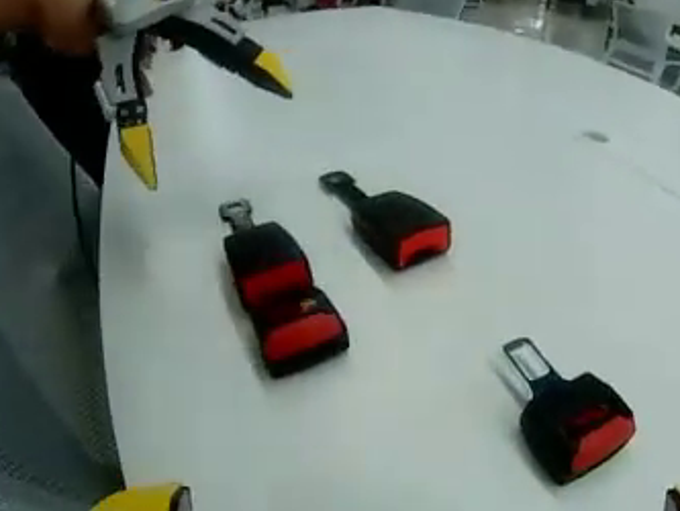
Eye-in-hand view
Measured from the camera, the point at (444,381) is 242 millimeters away.
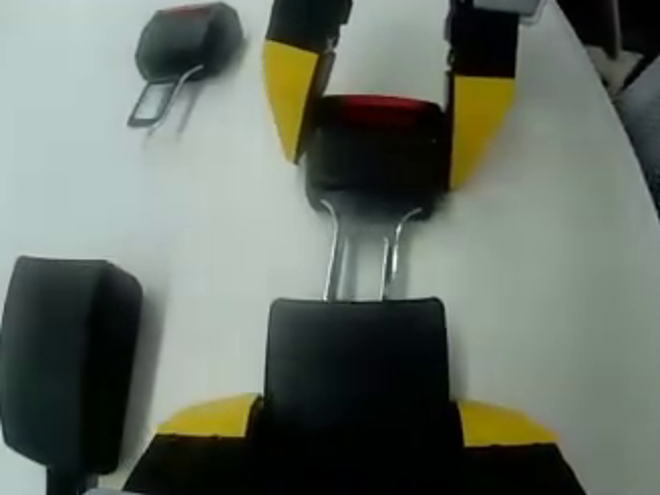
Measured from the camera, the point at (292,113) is 148 millimeters away.
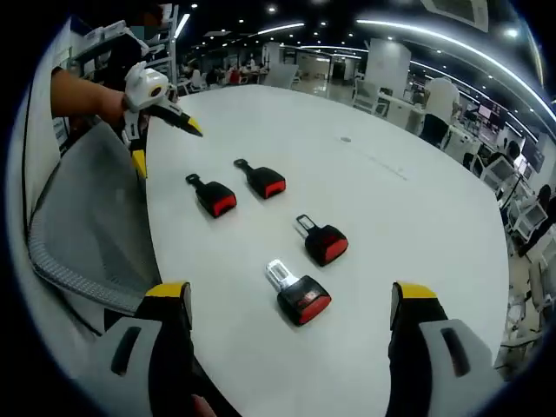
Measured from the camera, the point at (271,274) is 236 millimeters away.
